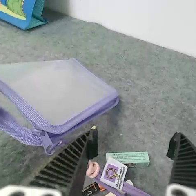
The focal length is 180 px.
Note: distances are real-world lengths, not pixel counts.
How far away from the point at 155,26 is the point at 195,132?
0.29 meters

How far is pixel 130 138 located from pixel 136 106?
0.07m

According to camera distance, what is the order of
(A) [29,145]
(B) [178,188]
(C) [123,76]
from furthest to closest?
(C) [123,76], (A) [29,145], (B) [178,188]

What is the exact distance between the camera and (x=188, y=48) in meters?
0.45

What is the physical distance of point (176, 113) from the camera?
1.059ft

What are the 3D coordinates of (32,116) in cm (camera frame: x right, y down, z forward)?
(-6.8, 1.9, 19.9)

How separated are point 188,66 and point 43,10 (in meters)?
0.46

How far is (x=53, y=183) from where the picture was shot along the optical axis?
80 millimetres

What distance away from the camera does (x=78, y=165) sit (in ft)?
0.31

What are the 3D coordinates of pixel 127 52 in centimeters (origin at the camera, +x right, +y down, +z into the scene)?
(7.3, -11.3, 45.3)

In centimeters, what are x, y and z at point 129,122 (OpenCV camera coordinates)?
(5.4, 4.2, 30.9)

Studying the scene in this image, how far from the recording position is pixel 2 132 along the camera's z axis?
0.975ft

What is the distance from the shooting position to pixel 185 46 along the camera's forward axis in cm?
44.8

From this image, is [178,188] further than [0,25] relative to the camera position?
No

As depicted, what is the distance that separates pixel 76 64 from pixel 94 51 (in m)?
0.09

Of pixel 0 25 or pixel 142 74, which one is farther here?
pixel 0 25

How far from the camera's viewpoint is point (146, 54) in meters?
0.45

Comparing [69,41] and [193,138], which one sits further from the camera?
[69,41]

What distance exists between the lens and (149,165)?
258mm

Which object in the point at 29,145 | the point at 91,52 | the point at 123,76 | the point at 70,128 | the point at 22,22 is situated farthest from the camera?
the point at 22,22

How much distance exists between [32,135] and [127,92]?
0.685 feet

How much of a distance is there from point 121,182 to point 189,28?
378 mm

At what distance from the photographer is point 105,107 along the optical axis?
11.40 inches
